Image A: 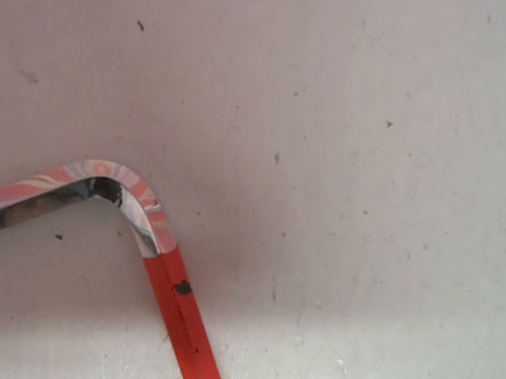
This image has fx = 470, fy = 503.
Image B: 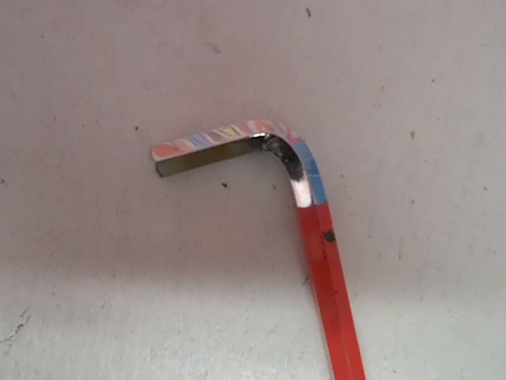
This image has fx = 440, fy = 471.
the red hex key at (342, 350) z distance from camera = 0.142 m
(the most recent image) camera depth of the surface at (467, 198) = 0.152 m
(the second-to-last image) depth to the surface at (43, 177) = 0.123 m
